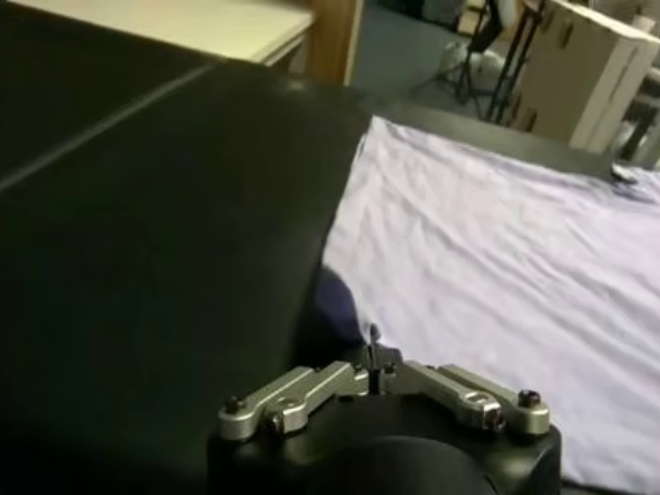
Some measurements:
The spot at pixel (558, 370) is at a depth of 28 centimetres.
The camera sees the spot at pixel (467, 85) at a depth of 332 centimetres.
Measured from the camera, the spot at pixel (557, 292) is 34 centimetres away.
